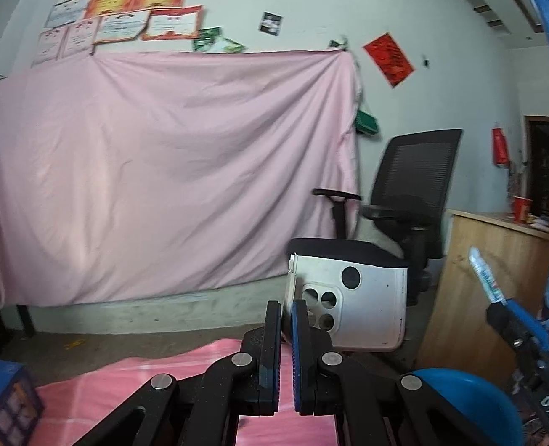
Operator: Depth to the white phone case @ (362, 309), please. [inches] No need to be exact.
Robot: roughly 5 in
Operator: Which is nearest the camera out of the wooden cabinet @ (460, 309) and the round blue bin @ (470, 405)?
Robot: the round blue bin
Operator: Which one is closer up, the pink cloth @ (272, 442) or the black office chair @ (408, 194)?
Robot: the pink cloth
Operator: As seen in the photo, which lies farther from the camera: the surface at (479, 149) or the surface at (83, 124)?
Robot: the surface at (479, 149)
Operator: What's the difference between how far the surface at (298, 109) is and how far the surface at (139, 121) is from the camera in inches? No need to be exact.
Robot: roughly 8 in
